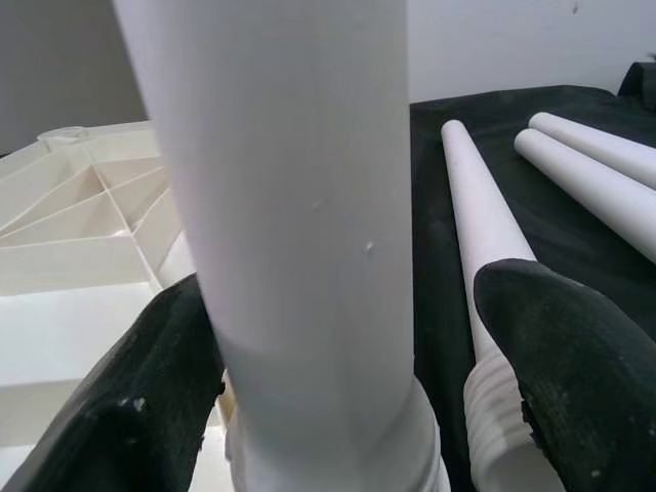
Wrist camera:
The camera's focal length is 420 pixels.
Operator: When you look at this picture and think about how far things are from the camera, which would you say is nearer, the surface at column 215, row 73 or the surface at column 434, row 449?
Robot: It's the surface at column 215, row 73.
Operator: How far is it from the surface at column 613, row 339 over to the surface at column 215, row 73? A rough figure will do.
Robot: The distance is about 3 in.
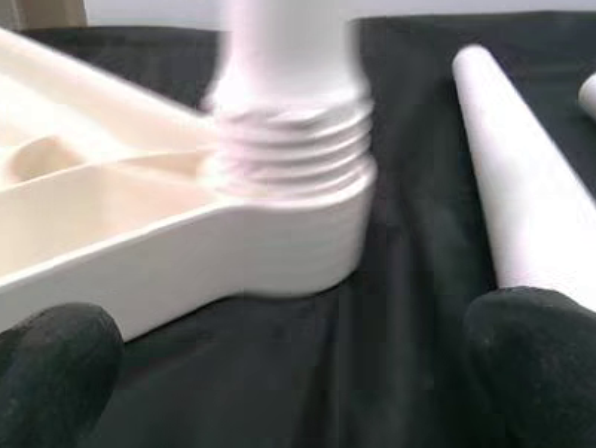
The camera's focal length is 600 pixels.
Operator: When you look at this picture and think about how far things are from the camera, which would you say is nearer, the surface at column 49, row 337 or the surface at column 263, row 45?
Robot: It's the surface at column 49, row 337.
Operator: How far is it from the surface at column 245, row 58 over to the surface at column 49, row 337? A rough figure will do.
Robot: The distance is about 4 in.
